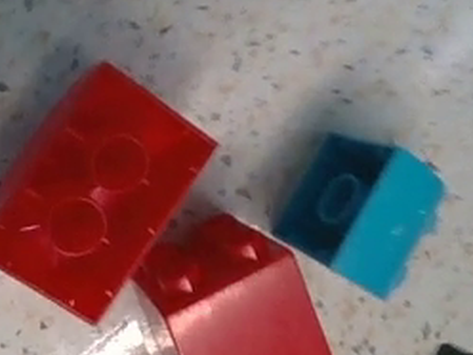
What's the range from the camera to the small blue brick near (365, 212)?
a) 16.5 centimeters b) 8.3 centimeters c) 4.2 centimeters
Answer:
a
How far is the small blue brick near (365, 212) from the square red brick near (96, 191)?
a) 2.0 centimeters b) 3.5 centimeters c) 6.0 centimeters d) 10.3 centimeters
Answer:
c
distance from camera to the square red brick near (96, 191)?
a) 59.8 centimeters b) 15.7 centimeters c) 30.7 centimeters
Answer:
b
